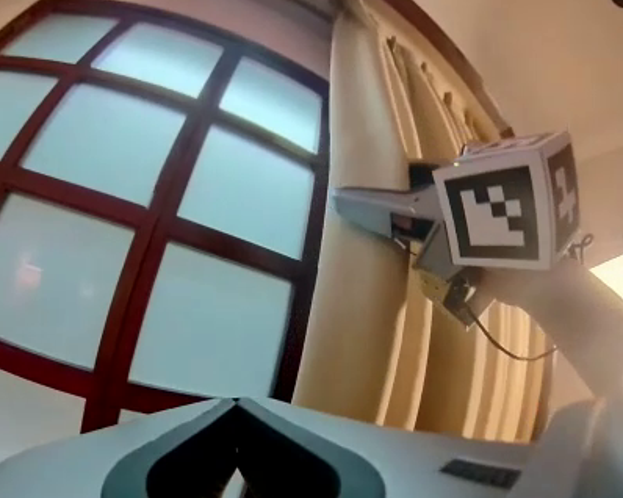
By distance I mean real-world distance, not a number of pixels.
Question: How far apart, point to point, are the spot at x=64, y=173 and the spot at x=293, y=66? Write numbers in words.
Answer: Sixty centimetres.

Question: Depth to the spot at x=257, y=137, please. Write numbers in words.
Answer: Forty-four centimetres.

Question: Are the camera and the spot at x=116, y=176 less than 60 centimetres apart?
Answer: Yes.

Question: Where along the depth axis is the spot at x=64, y=173, counting from the camera? Write numbers in words.
Answer: Twenty-two centimetres.

Question: What's the camera depth reading for the spot at x=238, y=277? Write numbers in words.
Answer: Thirty-four centimetres.

Question: From this vantage point, how far off is the spot at x=223, y=79? Write numbers in words.
Answer: Forty-three centimetres.

Question: How far does the spot at x=193, y=324 lie from the point of view of this shot? Write numbers in words.
Answer: Twenty-nine centimetres.

Question: Depth estimate for the spot at x=293, y=66, please. Write numbers in words.
Answer: Fifty-seven centimetres.

